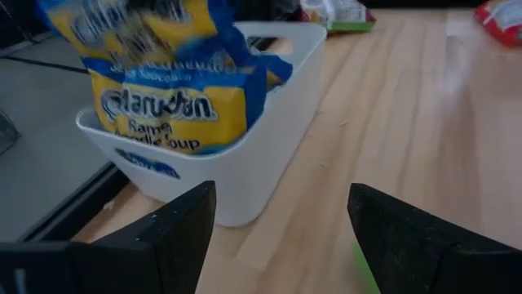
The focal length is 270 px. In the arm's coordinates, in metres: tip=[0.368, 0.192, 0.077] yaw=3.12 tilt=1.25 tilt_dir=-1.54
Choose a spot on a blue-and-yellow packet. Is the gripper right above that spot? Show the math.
Blue-and-yellow packet: pixel (171, 114)
Spot straight below the gripper: (300, 285)
Offset right in the image ~ -0.061 m
Offset up in the image ~ 0.056 m
Image right, in the arm's axes = (cos(yaw), sin(yaw)) = (cos(3.12), sin(3.12)) = (-1.000, 0.022)
Image up, in the arm's axes = (-sin(yaw), cos(yaw)) = (-0.022, -1.000)
Move = offset right * image right + offset up * image up = -0.061 * (-1.000, 0.022) + 0.056 * (-0.022, -1.000) = (0.060, -0.057) m
New position = tip + move = (0.368, 0.192) + (0.060, -0.057) = (0.428, 0.135) m
Length of the move = sqrt(0.060**2 + (-0.057)**2) = 0.083 m
Lined up (within 0.02 m)? 0.083 >= 0.02, so no
